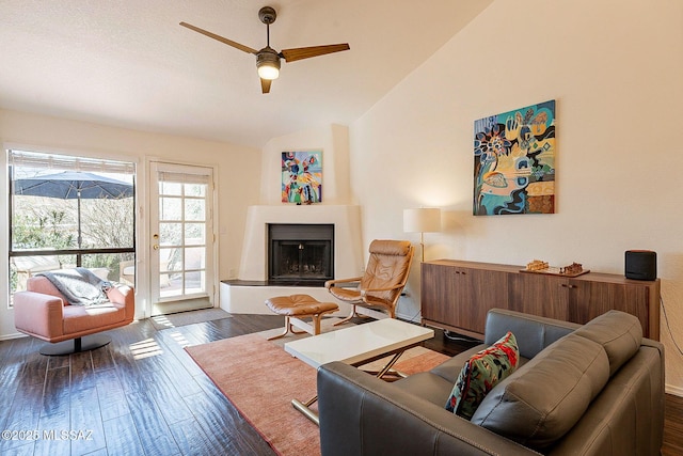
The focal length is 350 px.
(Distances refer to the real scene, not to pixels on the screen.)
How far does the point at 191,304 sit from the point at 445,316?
3405 mm

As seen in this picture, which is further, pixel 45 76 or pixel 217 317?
pixel 217 317

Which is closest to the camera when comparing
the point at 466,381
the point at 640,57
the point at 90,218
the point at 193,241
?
the point at 466,381

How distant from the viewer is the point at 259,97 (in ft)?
13.2

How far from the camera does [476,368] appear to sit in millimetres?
1157

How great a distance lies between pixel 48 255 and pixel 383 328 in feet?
12.4

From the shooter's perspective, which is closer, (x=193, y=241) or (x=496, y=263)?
(x=496, y=263)

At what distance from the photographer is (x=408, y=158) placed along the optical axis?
4258mm

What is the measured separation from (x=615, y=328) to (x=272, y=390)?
207 centimetres

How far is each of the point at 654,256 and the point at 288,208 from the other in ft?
12.7

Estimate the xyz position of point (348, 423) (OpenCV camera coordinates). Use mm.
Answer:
(25, 704, 1254)

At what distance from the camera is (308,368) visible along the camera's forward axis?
2.83 metres

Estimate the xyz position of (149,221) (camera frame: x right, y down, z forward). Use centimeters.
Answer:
(-246, -8, 446)

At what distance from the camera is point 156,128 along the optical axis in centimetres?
438

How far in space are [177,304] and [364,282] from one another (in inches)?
101

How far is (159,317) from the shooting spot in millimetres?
4430

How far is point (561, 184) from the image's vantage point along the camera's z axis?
2953 millimetres

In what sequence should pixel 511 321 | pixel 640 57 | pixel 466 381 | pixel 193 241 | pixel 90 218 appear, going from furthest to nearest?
pixel 193 241, pixel 90 218, pixel 640 57, pixel 511 321, pixel 466 381

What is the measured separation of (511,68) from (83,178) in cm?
477

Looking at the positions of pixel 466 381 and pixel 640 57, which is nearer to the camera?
pixel 466 381

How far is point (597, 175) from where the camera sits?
275 centimetres

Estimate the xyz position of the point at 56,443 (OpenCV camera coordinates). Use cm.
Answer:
(-156, 118, 190)

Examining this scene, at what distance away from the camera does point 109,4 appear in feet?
8.20
